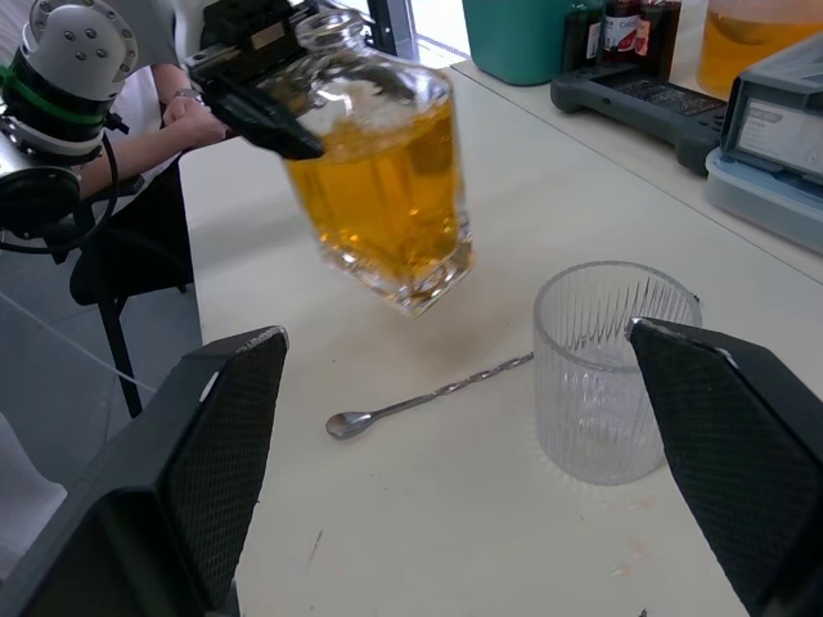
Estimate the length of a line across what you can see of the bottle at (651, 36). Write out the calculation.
Physical span ≈ 4.1 cm
Opposite edges: (636, 35), (676, 40)
Span in the image = √((676 - 636)² + (40 - 35)²) = 40 px
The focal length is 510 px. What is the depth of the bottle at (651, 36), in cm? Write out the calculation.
Depth = focal length × physical span / span in the image = 510 × 4.1 / 40 = 52.3 cm
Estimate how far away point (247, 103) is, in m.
0.245
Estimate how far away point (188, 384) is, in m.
0.070
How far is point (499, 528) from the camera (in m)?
0.246
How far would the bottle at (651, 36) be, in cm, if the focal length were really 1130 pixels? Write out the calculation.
Depth = focal length × physical span / span in the image = 1130 × 4.1 / 40 = 115.8 cm
